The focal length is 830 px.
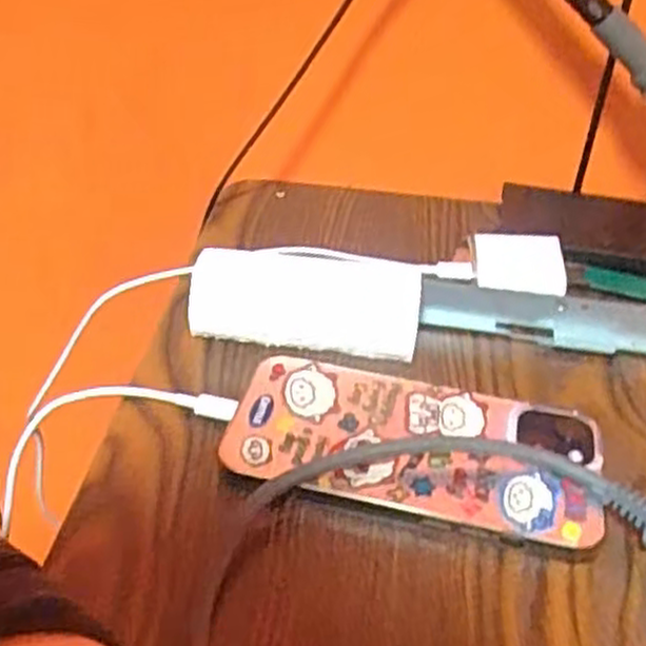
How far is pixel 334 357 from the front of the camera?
0.374 meters

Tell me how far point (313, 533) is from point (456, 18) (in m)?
0.296

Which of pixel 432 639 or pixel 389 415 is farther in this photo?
pixel 389 415

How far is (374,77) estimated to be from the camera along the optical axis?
0.471m

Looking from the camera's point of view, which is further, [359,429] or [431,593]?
[359,429]

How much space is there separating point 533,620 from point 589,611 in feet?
0.066

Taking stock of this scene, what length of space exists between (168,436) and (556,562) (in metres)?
0.156

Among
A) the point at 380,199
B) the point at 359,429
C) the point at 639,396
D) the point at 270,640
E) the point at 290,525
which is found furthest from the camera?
the point at 380,199

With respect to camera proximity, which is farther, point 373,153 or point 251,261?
point 373,153

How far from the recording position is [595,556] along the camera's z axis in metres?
0.300

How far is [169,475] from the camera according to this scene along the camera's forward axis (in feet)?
1.045

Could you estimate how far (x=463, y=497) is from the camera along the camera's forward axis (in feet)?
1.007

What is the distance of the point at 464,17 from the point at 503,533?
0.939 ft

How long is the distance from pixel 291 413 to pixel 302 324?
0.057 meters

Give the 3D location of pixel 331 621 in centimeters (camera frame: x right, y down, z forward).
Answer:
(0.3, 9.9, 27.6)

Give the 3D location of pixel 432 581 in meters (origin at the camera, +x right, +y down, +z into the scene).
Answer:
(0.038, 0.090, 0.291)

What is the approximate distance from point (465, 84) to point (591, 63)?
0.077m

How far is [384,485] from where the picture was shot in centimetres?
31.0

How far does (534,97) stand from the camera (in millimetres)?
517

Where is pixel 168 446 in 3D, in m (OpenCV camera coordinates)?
(-0.062, 0.050, 0.332)

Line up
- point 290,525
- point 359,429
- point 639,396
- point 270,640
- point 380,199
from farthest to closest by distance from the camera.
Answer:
1. point 380,199
2. point 639,396
3. point 359,429
4. point 290,525
5. point 270,640

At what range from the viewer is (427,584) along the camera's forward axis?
289 millimetres

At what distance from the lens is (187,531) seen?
0.294 metres
